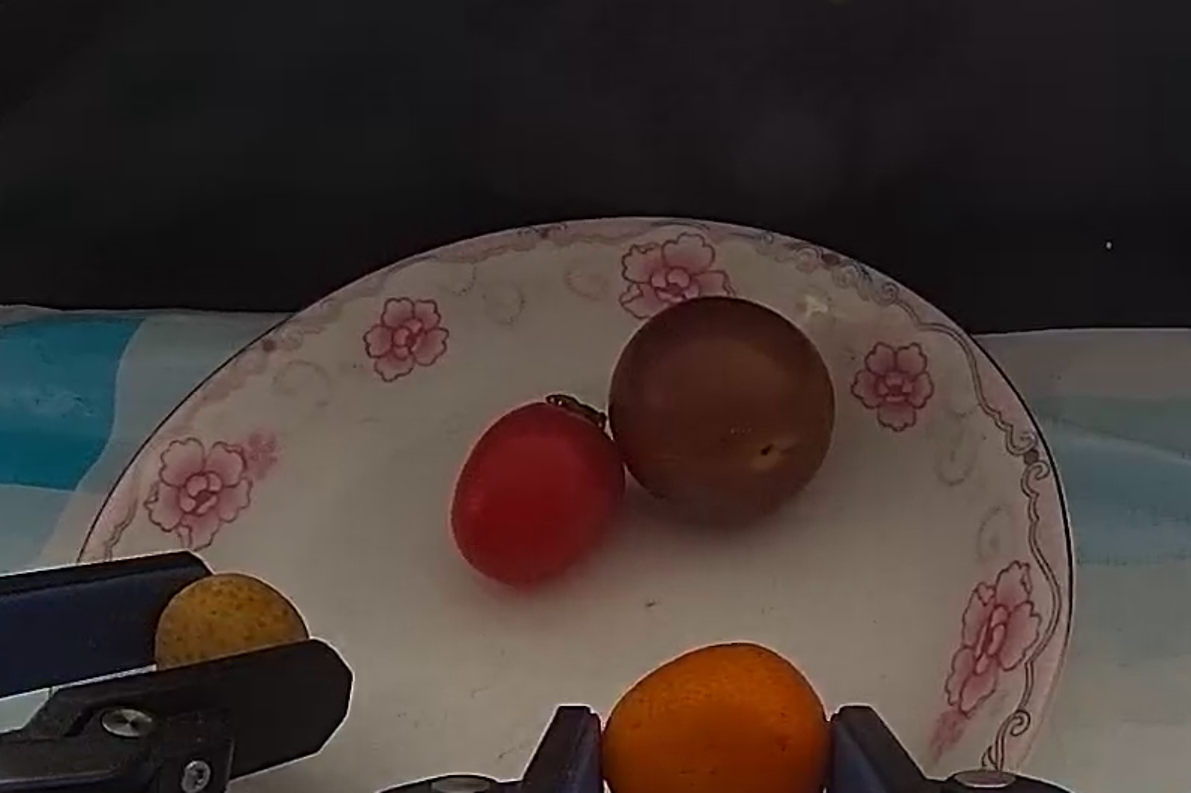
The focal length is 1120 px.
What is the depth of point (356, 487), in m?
0.222
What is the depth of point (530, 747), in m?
0.183
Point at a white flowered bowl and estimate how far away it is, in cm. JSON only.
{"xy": [912, 583], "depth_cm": 18.7}
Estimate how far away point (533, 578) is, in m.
0.200
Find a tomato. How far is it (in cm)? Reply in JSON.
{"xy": [536, 500], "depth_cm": 19.4}
